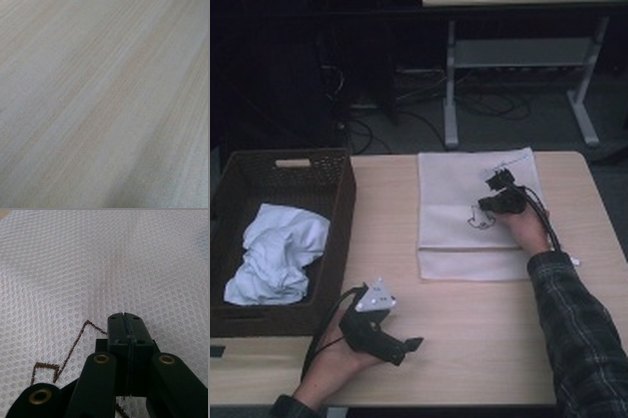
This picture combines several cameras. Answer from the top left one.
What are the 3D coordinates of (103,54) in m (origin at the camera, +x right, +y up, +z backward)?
(-0.001, 0.028, -0.165)

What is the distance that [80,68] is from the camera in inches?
6.12

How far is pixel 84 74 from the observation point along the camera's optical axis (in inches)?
6.08

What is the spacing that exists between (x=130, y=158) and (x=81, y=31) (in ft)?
0.262

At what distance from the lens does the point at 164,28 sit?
188mm

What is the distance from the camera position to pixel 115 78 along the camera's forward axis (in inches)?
6.22

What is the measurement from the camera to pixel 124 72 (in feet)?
0.530

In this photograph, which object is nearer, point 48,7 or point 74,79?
point 74,79

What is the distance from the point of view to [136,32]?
0.181 metres

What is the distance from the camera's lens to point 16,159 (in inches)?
4.74

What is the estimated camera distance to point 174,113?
0.155m

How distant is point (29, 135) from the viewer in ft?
0.420

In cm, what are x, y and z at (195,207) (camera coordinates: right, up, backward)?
(3.8, -4.4, -13.0)

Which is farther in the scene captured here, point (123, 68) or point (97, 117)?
point (123, 68)

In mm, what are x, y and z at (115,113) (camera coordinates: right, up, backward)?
(5, -5, -146)

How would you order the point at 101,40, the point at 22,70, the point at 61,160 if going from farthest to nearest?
the point at 101,40 > the point at 22,70 > the point at 61,160

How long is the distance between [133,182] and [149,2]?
124 mm

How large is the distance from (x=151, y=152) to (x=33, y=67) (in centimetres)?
7.2

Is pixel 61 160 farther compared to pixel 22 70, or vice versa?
pixel 22 70

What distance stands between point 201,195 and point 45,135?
0.073 meters

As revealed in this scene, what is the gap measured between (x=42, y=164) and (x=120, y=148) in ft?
0.122

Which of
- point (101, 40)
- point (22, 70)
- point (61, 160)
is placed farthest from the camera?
point (101, 40)

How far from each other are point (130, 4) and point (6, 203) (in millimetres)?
144
